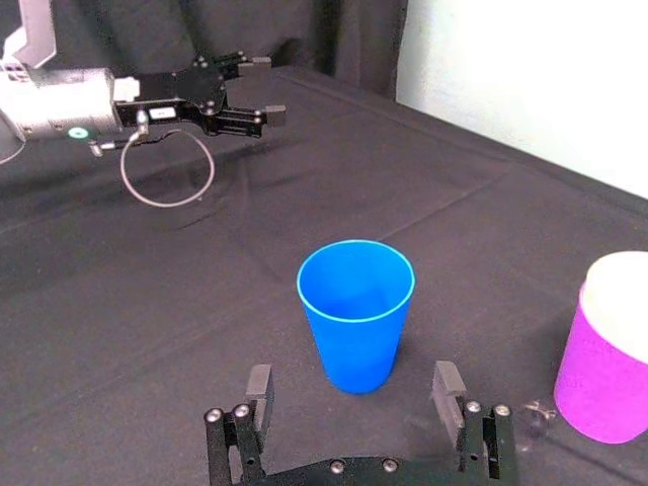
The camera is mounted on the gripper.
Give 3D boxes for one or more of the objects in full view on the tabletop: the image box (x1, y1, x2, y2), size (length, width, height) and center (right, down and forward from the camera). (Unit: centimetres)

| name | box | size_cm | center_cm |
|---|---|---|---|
| blue plastic cup | [297, 240, 415, 393] | [6.3, 6.2, 8.3] | [1.9, 5.0, 24.2] |

